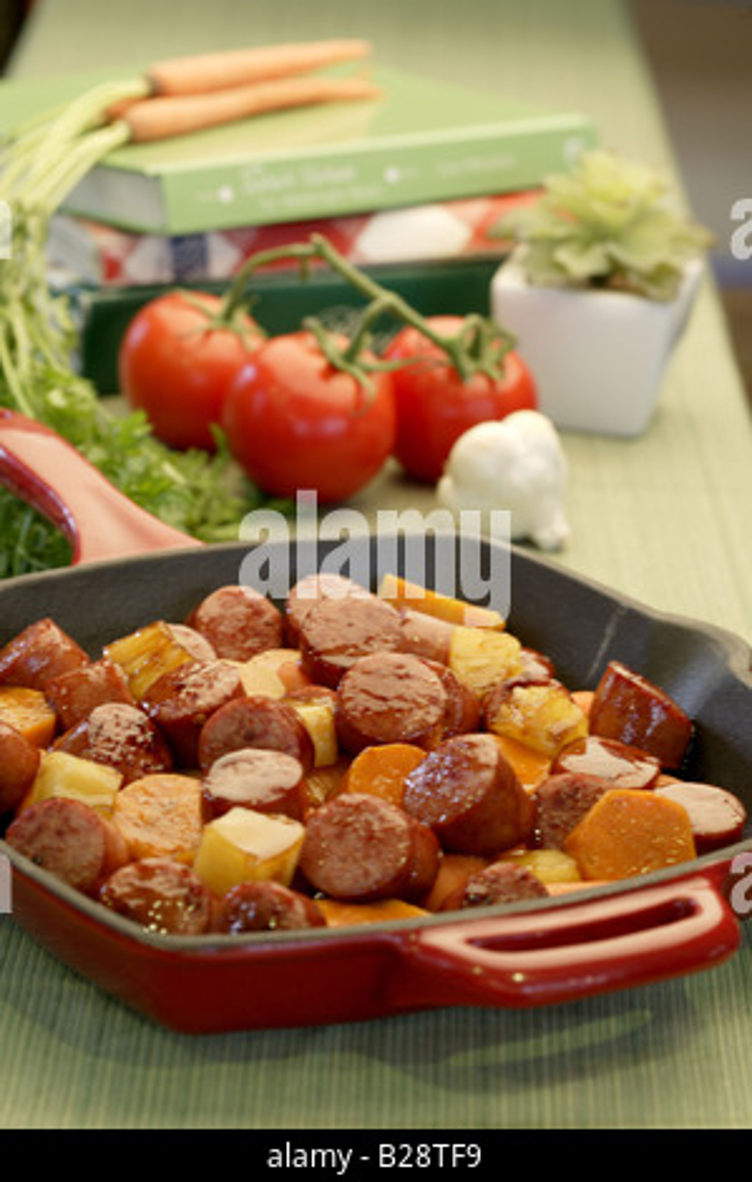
### How long would a straight line from the sweet potato chunk at x=630, y=836 to the carrot at x=235, y=104 be, in inches?
About 24.1 inches

### What's the length of the vector from the red tomato at x=308, y=421 to the sliced sausage at x=365, y=851, in inches?
About 13.2 inches

### For my lab report, what is the width of the red tomato at x=308, y=421, in inches?
About 2.8 inches

